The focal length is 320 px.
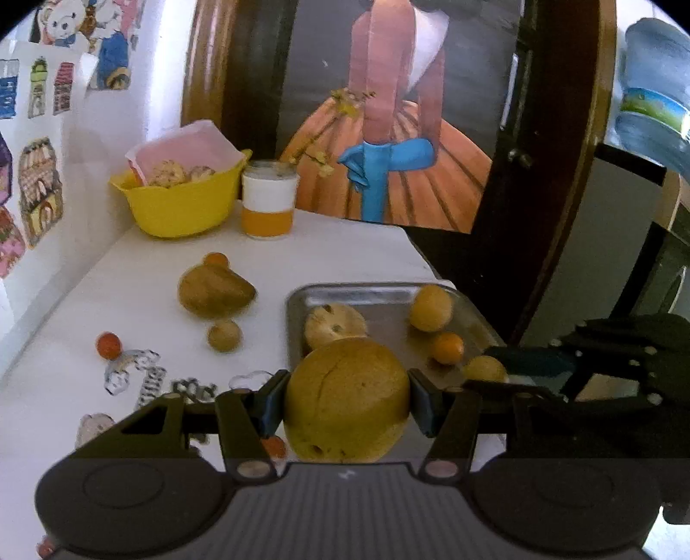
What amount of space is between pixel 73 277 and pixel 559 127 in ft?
3.558

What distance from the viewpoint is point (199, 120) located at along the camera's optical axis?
0.410 metres

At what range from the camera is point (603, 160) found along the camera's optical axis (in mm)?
526

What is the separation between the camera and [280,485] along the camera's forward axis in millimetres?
52

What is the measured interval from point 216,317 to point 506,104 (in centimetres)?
91.5

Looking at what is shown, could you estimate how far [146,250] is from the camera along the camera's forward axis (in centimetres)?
38.1

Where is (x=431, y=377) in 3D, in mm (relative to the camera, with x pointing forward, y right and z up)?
(268, 74, -68)

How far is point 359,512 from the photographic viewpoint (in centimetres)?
4.5

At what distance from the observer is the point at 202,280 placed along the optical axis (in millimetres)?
265

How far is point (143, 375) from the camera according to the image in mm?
215

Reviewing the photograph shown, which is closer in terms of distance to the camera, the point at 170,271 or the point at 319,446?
the point at 319,446

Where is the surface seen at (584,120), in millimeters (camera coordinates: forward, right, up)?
(553, 611, 460)

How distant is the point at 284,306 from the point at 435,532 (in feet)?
0.989

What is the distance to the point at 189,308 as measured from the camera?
27.0 cm

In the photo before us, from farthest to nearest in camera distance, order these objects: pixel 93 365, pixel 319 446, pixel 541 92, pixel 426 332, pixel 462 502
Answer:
pixel 541 92 → pixel 426 332 → pixel 93 365 → pixel 319 446 → pixel 462 502

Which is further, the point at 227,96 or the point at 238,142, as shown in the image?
the point at 238,142

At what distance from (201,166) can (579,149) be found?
0.852 meters

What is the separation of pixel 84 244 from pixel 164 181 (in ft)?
0.453

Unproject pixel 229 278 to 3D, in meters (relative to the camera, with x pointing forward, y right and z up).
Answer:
(0.278, -0.108, 0.019)

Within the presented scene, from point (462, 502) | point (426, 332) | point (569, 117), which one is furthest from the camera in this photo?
point (569, 117)

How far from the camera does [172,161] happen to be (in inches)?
13.32

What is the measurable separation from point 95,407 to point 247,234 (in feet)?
1.092

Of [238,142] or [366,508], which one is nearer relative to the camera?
[366,508]
